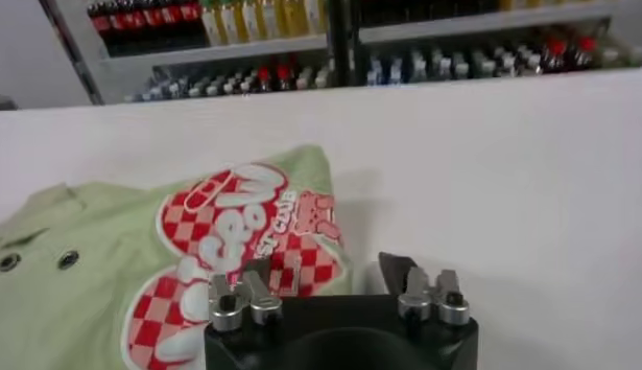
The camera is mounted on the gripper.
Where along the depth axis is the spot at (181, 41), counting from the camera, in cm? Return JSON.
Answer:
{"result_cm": 123.8}
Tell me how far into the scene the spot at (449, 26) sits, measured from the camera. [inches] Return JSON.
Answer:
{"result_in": 41.4}
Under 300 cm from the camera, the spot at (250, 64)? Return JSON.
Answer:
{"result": true}
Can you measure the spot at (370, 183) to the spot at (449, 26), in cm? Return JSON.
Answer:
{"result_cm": 95.5}
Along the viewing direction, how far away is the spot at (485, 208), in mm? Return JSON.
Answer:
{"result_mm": 263}
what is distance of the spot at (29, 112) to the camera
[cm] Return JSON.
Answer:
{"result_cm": 60.9}
